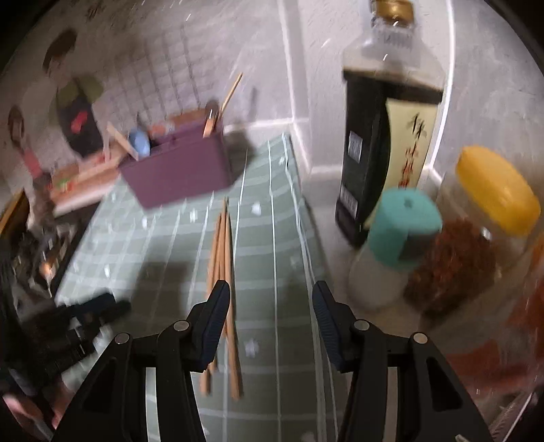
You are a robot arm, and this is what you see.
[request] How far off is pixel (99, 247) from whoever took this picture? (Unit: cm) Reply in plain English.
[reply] Pixel (99, 247) lies at roughly 29.1 cm from the camera.
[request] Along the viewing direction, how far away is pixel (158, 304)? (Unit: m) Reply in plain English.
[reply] Along the camera's viewing axis, pixel (158, 304) is 0.214 m out.
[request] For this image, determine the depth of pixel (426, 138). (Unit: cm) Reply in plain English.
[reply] Measured from the camera, pixel (426, 138) is 12.9 cm away.
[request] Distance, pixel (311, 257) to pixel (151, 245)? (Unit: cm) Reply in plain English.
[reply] A straight line from pixel (311, 257) to pixel (151, 245) would be 23.0 cm long.
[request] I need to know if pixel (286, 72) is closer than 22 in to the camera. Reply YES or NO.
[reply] YES
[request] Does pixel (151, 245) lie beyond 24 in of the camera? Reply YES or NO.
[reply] NO
